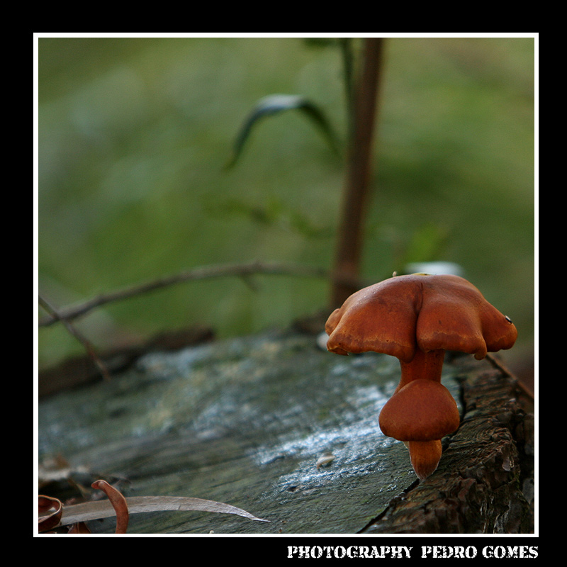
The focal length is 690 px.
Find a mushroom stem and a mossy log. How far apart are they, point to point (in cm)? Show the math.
Mushroom stem: pixel (422, 367), depth ≈ 15.5 cm
Mossy log: pixel (290, 444), depth ≈ 19.1 cm
Offset across the image ≈ 3.9 cm
Depth offset = 19.1 − 15.5 = 3.6 cm
Straight-line distance = √(offset across the image² + depth offset²) = √(3.9² + 3.6²) = 5.3 cm
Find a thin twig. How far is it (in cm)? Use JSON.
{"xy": [181, 278], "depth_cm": 22.9}
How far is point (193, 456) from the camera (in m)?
0.198
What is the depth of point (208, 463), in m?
0.193
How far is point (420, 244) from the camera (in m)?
0.277
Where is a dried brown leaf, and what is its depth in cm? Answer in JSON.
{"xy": [147, 506], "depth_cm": 17.4}
